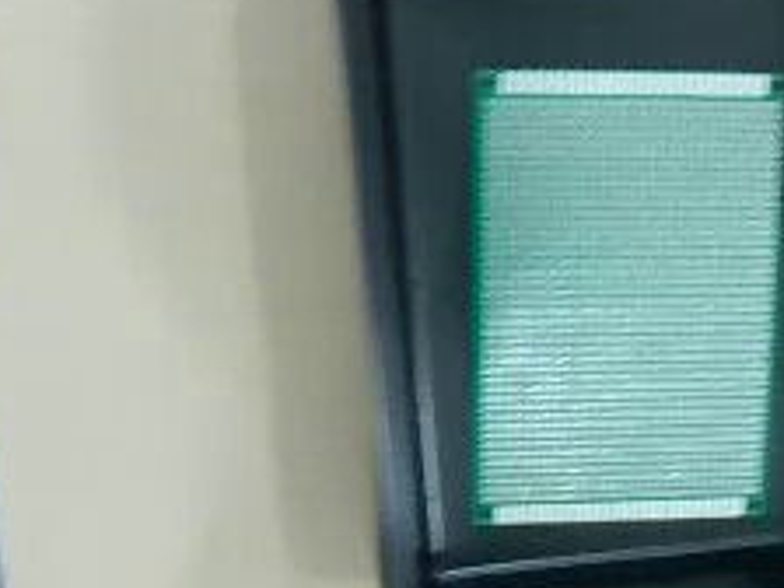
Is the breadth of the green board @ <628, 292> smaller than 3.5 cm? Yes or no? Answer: No.
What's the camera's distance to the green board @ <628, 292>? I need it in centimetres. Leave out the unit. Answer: 32.2
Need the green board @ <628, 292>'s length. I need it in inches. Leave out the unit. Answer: 4.7
